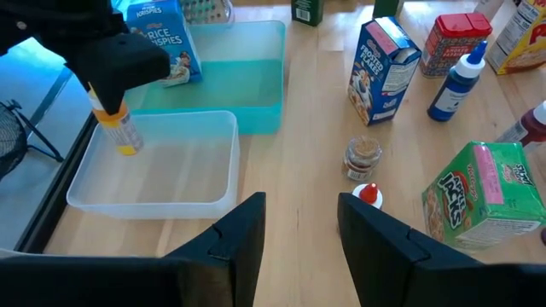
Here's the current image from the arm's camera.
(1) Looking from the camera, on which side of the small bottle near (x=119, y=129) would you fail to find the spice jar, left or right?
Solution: left
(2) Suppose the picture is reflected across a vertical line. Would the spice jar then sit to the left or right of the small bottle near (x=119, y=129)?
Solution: left
